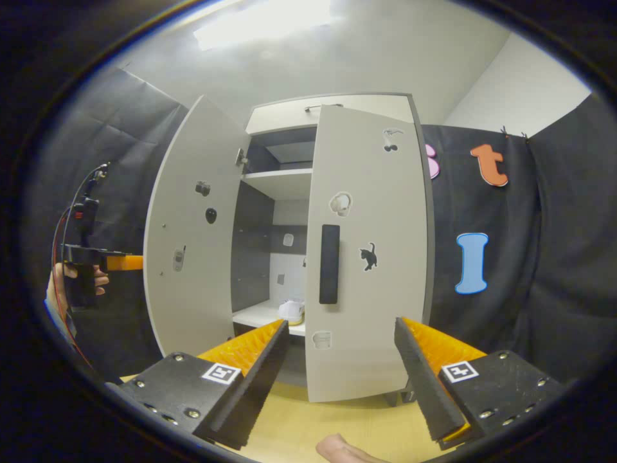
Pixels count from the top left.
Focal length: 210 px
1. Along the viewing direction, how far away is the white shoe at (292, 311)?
47.6 centimetres
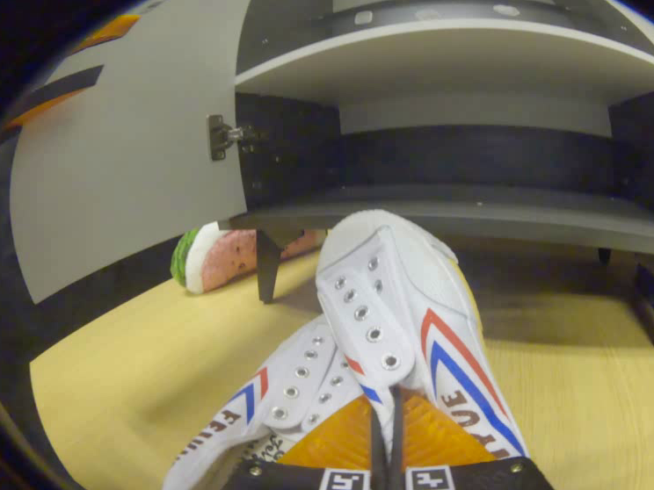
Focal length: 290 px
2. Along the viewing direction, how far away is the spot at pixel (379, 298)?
14.1 centimetres
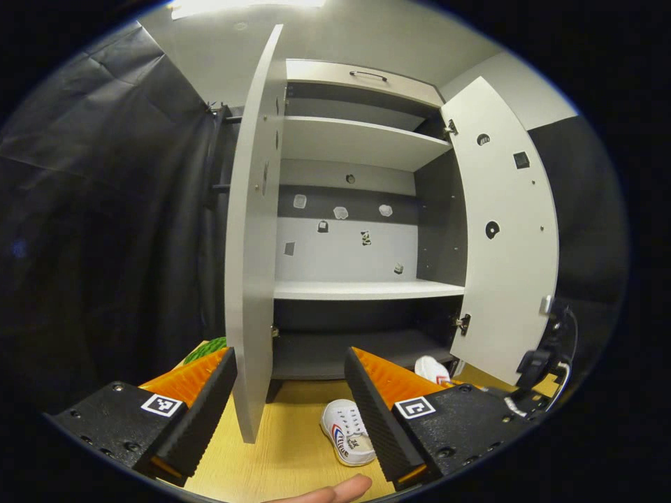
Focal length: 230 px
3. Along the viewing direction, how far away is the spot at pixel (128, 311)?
43.0 centimetres
